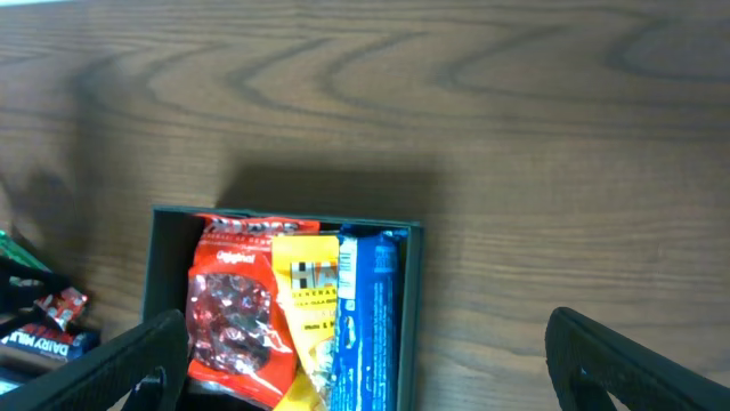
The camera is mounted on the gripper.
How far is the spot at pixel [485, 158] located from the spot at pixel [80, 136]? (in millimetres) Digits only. 415
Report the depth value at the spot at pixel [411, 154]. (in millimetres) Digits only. 318
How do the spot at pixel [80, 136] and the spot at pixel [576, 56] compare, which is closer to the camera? spot at pixel [576, 56]
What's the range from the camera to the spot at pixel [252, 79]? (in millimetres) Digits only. 356
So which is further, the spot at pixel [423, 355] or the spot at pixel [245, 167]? spot at pixel [245, 167]
